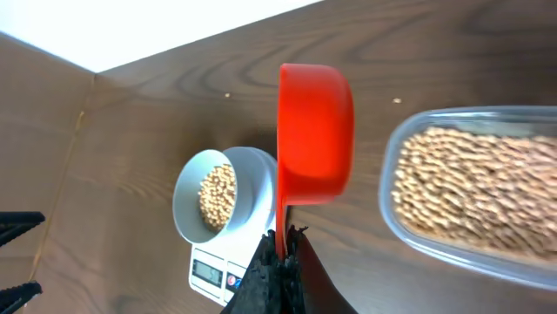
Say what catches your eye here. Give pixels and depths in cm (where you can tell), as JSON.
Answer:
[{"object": "clear tub", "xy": [402, 228]}, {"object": "scoop", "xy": [315, 131], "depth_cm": 10.2}]

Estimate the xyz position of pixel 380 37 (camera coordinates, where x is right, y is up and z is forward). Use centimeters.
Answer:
(13.4, 15.1, 35.8)

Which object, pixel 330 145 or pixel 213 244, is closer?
pixel 330 145

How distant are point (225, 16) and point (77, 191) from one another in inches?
25.69

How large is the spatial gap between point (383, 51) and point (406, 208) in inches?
8.27

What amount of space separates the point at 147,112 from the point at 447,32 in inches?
24.00

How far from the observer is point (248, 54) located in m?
0.502

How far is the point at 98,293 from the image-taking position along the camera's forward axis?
604 millimetres

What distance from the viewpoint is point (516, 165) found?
0.700ft

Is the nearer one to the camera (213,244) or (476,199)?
(476,199)

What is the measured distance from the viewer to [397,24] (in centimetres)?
34.9

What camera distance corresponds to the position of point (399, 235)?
0.735ft

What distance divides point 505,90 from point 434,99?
0.060 meters

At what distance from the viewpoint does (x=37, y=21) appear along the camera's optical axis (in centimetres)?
66.3

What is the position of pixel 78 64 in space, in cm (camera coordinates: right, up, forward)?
(-62.4, 28.9, 88.5)

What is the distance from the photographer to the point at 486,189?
0.720 feet

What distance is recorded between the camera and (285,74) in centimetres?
10.9
